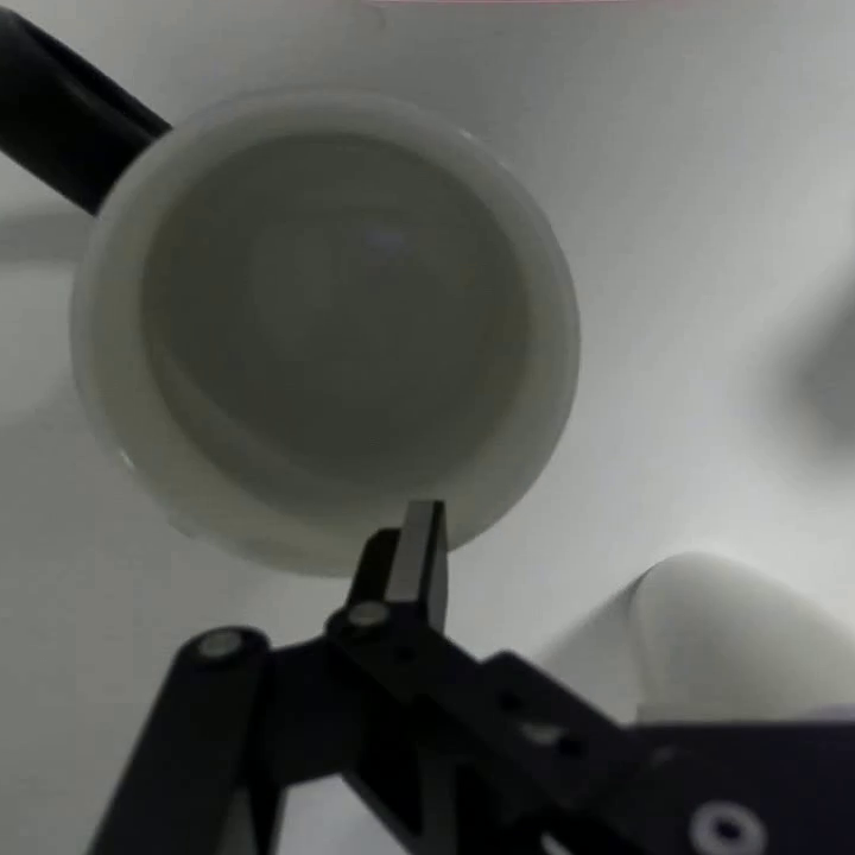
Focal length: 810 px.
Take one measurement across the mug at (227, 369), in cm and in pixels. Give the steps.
Physical size: about 8.2 cm
Edges: (190, 532), (291, 91)
Size in pixels = sqrt((291 - 190)^2 + (532 - 91)^2) = 452 px
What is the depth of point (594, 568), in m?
0.269
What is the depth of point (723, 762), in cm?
8.1
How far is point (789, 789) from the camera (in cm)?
7.8
